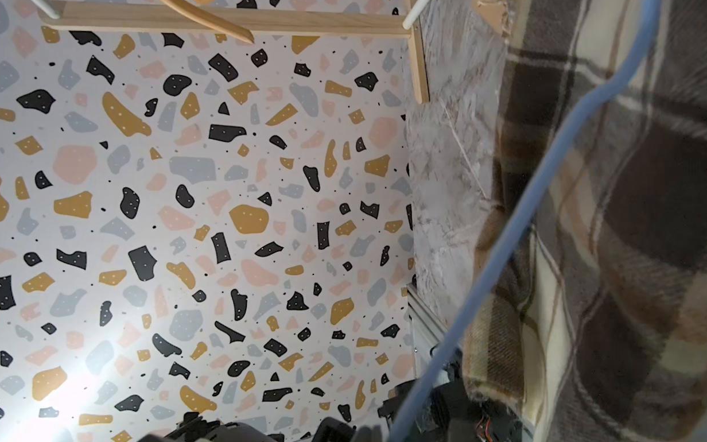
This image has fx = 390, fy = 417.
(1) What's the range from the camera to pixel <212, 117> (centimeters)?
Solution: 70.9
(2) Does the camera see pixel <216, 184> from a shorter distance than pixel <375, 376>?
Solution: yep
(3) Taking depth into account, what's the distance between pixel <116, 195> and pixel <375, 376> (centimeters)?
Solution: 59.8
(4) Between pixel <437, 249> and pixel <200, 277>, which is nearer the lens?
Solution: pixel <437, 249>
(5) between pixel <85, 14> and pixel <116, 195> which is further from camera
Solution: pixel <116, 195>
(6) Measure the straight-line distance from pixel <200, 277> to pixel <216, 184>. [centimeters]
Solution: 16.4
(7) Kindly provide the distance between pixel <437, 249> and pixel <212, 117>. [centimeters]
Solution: 43.6
